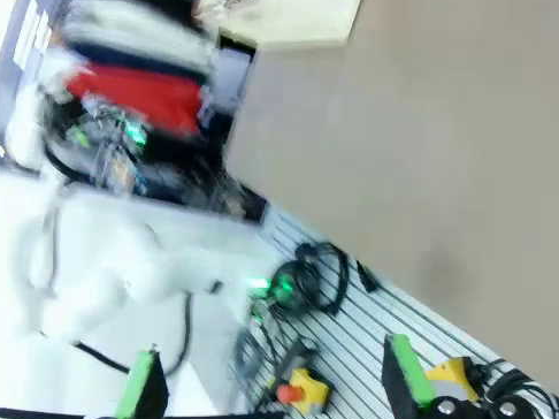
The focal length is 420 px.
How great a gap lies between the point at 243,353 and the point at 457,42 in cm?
93.3

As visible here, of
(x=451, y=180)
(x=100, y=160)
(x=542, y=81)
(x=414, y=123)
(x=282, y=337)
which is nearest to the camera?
(x=542, y=81)

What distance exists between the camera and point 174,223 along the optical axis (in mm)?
2039

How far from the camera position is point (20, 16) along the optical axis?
13.969ft

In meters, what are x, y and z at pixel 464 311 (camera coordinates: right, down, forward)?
(0.221, 0.121, 0.453)

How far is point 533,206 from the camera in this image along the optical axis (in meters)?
0.40

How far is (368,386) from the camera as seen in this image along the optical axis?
2.385ft

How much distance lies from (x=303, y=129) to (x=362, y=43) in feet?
0.69

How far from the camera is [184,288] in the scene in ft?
2.96

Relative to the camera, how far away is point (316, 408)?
773 millimetres

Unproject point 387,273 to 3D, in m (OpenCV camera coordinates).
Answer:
(0.153, 0.090, 0.571)

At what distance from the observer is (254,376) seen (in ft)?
3.34

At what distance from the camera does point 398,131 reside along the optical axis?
1.959ft

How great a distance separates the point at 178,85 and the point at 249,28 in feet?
3.69

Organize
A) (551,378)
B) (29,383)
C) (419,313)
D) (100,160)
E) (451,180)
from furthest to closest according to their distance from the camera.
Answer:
(100,160), (29,383), (419,313), (451,180), (551,378)

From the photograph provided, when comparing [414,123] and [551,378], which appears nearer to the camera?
[551,378]

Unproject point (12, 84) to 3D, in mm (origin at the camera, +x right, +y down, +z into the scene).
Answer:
(-3622, -1718, 4633)

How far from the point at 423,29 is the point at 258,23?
1.162ft

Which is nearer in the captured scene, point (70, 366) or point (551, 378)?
point (551, 378)

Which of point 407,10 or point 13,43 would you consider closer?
point 407,10

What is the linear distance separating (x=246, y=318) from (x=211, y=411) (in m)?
0.29

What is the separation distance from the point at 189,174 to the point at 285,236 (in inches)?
100.48

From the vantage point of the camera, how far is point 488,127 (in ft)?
1.52
